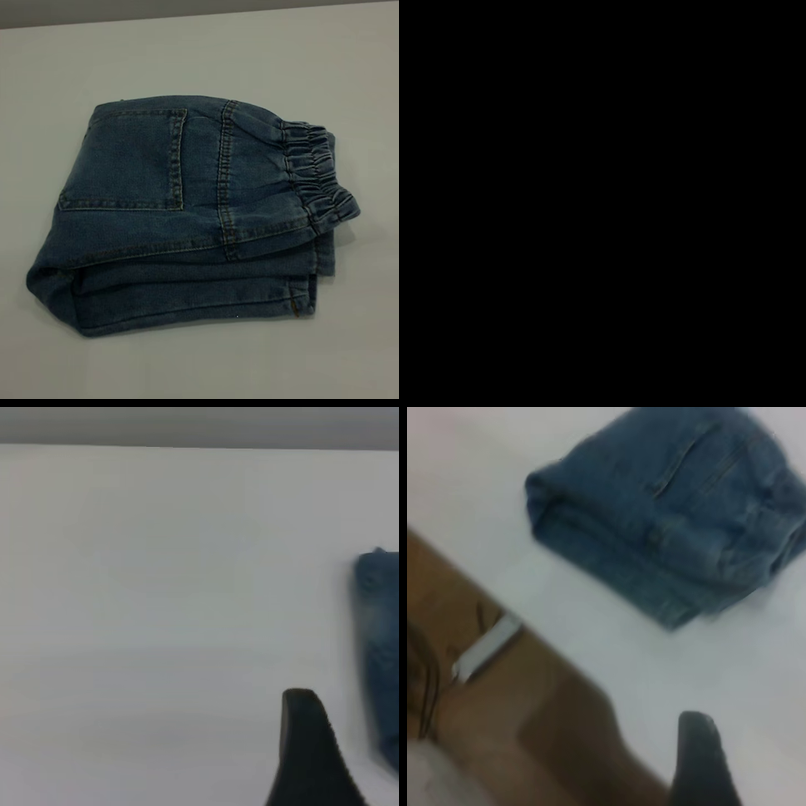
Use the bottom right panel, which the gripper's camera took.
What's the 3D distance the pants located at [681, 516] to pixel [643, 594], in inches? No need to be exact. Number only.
4

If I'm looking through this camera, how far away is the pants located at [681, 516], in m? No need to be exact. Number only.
0.52

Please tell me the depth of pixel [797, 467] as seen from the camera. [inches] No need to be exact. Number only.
22

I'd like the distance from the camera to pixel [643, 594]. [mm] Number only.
487

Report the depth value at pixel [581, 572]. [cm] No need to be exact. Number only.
51

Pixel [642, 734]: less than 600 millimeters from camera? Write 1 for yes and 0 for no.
1

